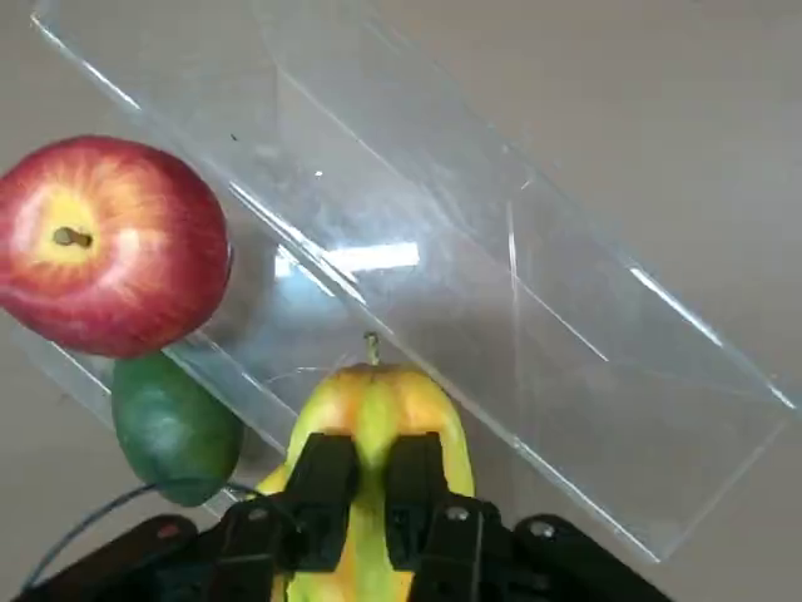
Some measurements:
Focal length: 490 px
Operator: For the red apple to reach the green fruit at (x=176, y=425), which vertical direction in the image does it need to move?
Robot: Down.
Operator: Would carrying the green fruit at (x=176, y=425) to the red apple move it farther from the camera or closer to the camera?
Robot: Closer.
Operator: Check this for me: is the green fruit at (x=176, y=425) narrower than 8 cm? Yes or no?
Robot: Yes.
